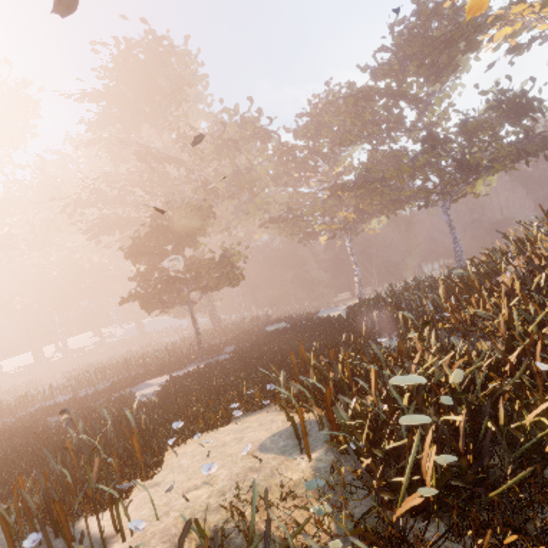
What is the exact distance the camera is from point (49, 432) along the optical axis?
15.1 m

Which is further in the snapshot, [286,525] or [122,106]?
[122,106]

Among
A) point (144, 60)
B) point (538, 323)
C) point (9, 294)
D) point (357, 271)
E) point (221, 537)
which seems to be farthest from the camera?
point (9, 294)

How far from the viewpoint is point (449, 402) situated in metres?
5.28

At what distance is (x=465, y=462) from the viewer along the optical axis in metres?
5.74

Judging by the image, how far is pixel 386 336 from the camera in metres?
15.7

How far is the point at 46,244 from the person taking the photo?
51.2m

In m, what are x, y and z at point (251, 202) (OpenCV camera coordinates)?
(-2.10, -6.64, 42.42)

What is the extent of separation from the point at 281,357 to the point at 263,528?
9583mm

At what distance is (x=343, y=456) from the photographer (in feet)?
23.2

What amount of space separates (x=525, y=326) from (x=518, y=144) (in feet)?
90.8

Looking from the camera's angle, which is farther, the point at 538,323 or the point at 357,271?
the point at 357,271

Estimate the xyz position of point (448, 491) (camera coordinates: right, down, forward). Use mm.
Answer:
(2238, 2790, 6014)

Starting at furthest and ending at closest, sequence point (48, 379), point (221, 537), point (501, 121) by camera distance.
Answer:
1. point (48, 379)
2. point (501, 121)
3. point (221, 537)

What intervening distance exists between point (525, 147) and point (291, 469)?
103 feet

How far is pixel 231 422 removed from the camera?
34.8 feet

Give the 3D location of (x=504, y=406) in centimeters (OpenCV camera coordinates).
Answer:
(324, 186, 657)

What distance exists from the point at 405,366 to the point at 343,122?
126 feet

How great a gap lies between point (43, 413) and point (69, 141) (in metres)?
59.3

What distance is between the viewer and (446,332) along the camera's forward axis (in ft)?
42.1

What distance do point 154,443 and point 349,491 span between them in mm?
4344

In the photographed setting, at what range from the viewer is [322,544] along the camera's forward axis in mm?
5872

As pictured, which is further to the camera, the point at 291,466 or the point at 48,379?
the point at 48,379
